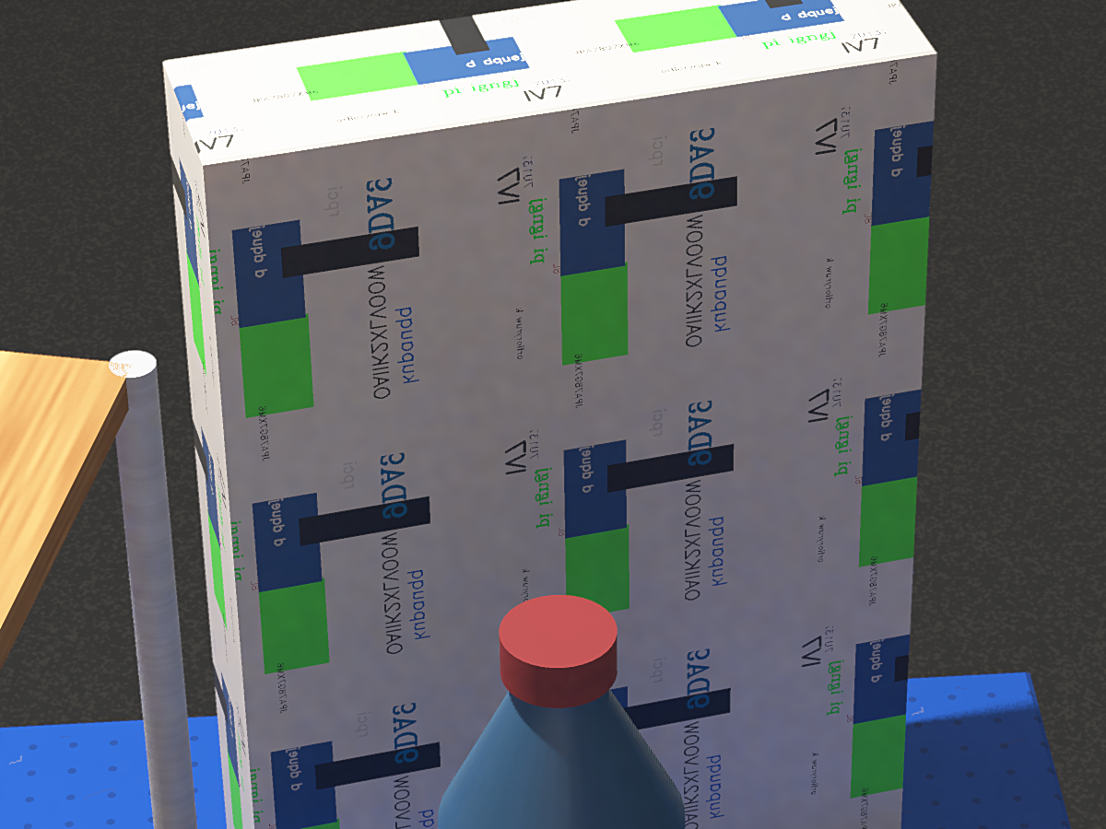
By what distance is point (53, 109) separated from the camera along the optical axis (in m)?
3.025

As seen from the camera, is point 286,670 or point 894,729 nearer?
point 286,670

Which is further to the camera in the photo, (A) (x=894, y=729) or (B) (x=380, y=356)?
(A) (x=894, y=729)

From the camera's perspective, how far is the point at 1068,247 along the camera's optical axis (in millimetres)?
2841

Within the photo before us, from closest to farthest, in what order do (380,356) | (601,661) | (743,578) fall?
(601,661)
(380,356)
(743,578)

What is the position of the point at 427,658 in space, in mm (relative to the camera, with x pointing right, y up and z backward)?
(-37, -71, -1140)

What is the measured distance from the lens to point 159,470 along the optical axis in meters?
1.004

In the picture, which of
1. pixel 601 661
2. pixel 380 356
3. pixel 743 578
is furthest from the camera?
pixel 743 578

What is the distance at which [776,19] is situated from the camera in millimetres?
1084

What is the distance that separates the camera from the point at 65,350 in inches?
108.32

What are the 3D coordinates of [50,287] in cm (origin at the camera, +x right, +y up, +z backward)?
(-36.1, 9.1, -281.8)

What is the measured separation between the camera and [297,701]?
1136 millimetres

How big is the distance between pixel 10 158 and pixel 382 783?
186.4cm

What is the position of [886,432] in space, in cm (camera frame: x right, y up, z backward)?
(9.7, -0.5, -113.9)

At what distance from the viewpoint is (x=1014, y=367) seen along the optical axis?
8.908 ft

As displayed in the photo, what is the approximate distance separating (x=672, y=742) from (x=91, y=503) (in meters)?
1.459

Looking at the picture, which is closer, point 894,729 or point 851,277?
point 851,277

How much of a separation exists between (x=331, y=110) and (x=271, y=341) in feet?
0.216

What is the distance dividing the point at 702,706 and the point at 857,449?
9.8 cm

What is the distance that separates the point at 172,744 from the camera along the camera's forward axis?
1053 millimetres

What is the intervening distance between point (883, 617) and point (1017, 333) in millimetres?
1592

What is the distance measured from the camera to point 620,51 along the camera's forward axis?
107.1 cm

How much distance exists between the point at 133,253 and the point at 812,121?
5.978 ft
